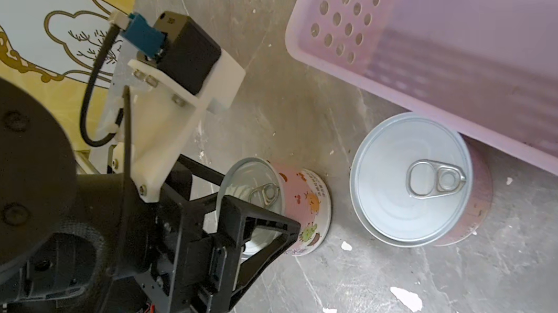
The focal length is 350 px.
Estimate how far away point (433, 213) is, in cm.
20.1
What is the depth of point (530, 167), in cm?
22.9
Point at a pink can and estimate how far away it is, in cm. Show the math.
Position in the image: (285, 189)
Opposite edges: (232, 167), (327, 230)
Apparent span = sqrt((327 - 232)**2 + (230 - 167)**2) = 114 px
True span ~ 9.4 cm
Depth = focal length * true span / apparent span = 350 * 9.4 / 114 = 28.9 cm
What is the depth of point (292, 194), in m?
0.277
